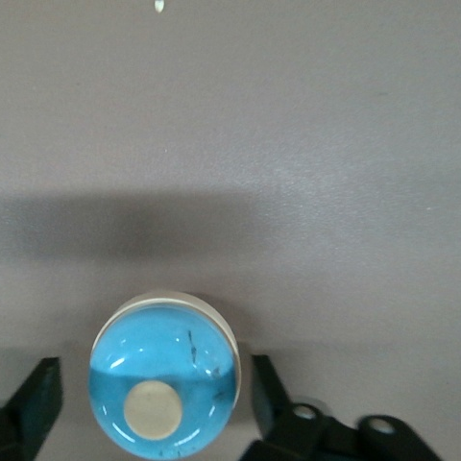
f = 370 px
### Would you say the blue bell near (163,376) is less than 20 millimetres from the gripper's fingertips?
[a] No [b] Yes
[a]

